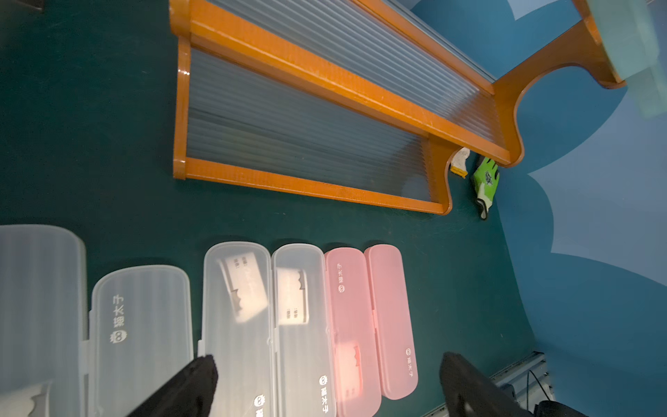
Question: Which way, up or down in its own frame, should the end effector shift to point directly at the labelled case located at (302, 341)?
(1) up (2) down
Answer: (2) down

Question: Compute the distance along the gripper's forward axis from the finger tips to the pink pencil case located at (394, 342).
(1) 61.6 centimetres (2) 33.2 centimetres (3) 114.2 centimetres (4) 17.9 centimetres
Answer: (4) 17.9 centimetres

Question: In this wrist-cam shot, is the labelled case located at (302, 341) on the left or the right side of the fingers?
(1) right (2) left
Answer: (2) left

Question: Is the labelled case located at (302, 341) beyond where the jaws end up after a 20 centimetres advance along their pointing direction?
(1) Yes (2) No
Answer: (2) No

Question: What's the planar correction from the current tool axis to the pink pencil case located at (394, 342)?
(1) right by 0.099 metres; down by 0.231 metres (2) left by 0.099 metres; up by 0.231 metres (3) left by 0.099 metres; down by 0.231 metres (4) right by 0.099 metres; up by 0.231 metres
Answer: (1) right by 0.099 metres; down by 0.231 metres

